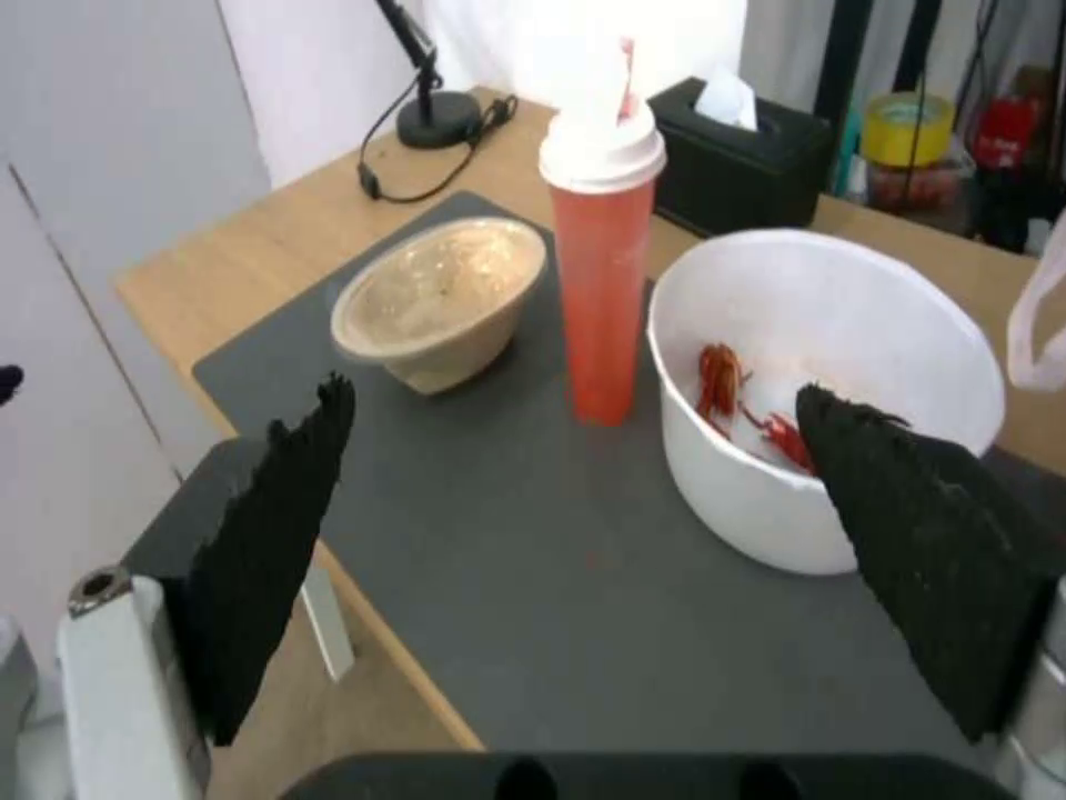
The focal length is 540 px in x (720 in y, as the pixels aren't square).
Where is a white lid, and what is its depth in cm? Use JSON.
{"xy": [586, 157], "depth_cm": 36.9}
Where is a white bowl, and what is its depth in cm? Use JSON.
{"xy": [808, 307], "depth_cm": 48.7}
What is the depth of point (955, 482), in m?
0.086
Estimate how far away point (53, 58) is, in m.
0.904
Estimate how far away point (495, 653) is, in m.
0.366
